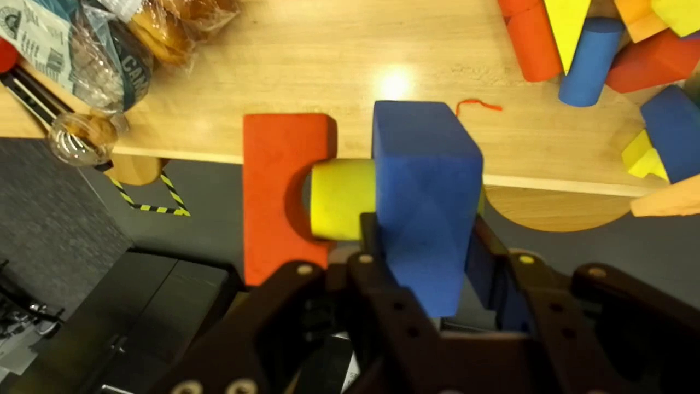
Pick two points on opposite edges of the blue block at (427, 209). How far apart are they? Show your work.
True size ~ 3.8 cm
Edges: (375, 209), (477, 209)
Apparent size = 477 - 375 = 102 px
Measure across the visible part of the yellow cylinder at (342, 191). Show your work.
True size ~ 3.4 cm
Edges: (342, 158), (342, 240)
Apparent size = 240 - 158 = 82 px
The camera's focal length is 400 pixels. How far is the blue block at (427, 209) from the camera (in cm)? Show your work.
Depth = focal length * true size / apparent size = 400 * 3.8 / 102 = 14.9 cm
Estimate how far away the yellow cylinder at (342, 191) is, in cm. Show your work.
Depth = focal length * true size / apparent size = 400 * 3.4 / 82 = 16.6 cm
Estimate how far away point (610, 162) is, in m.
0.49
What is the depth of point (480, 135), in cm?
52.0
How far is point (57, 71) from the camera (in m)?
0.53
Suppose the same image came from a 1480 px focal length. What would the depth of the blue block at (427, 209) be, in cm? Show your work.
Depth = focal length * true size / apparent size = 1480 * 3.8 / 102 = 55.1 cm
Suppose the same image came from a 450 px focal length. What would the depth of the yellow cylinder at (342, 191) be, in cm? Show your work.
Depth = focal length * true size / apparent size = 450 * 3.4 / 82 = 18.7 cm
